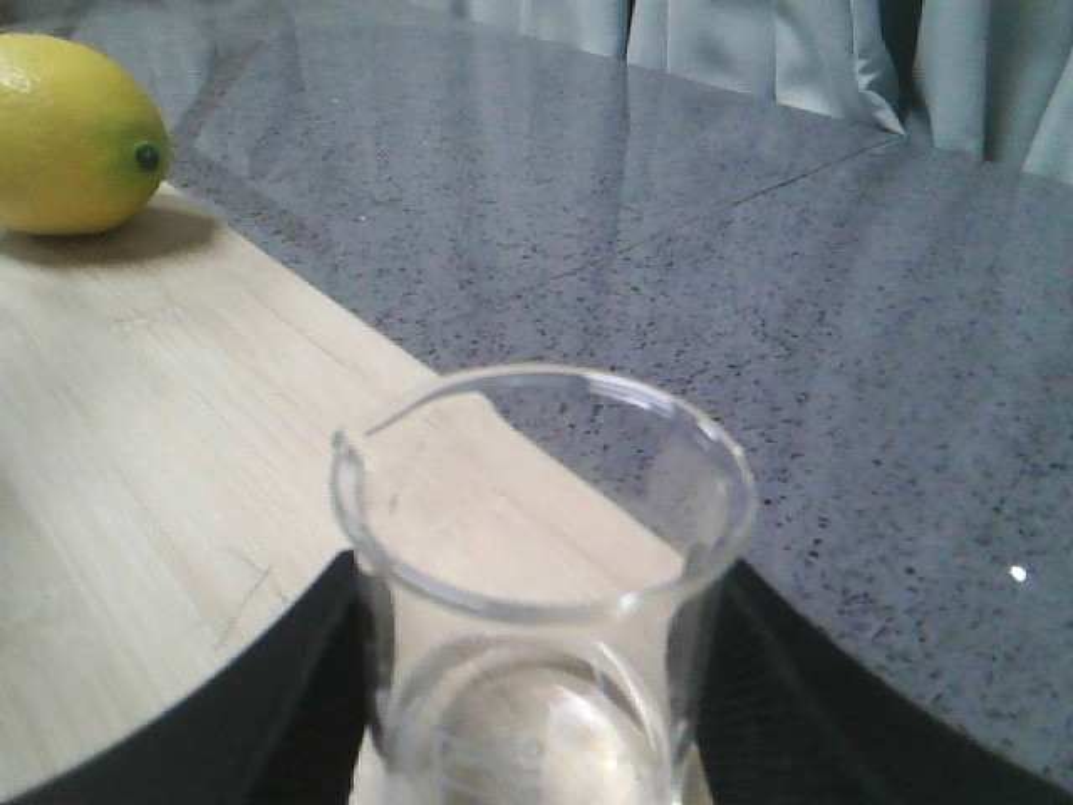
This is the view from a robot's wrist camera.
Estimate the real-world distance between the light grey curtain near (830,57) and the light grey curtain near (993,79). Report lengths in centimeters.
roughly 8.3 cm

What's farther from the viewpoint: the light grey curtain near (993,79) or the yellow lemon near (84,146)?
the light grey curtain

